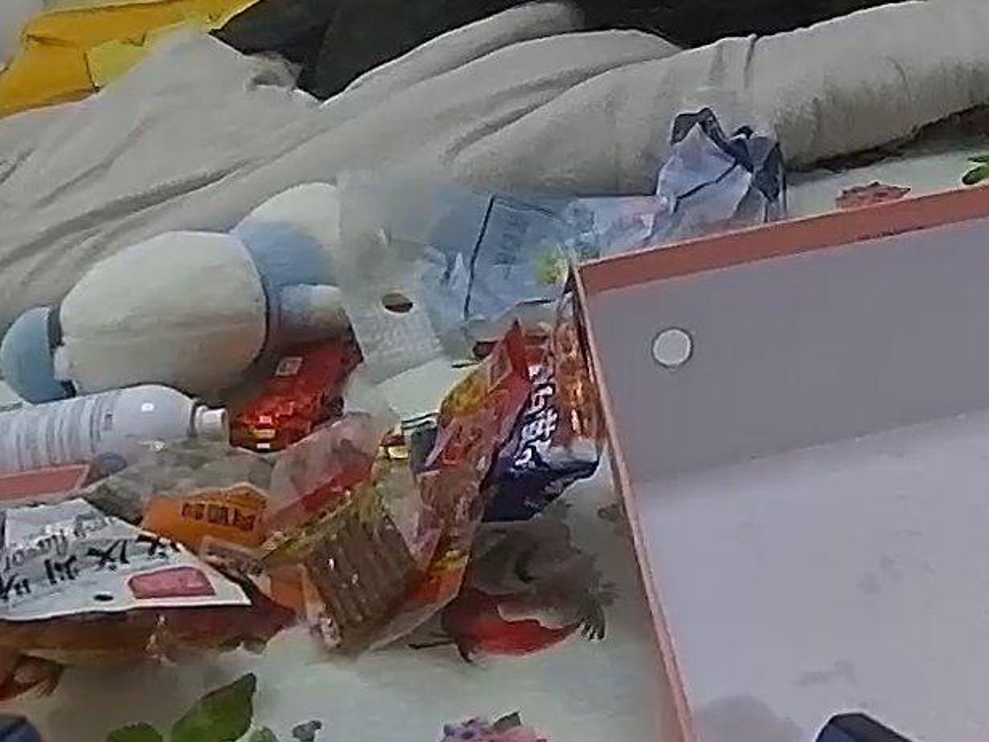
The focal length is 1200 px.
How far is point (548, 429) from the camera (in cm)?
50.3
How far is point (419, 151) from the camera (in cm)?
86.8
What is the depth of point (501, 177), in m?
0.853
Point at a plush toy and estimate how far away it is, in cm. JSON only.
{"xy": [183, 305], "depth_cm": 70.2}
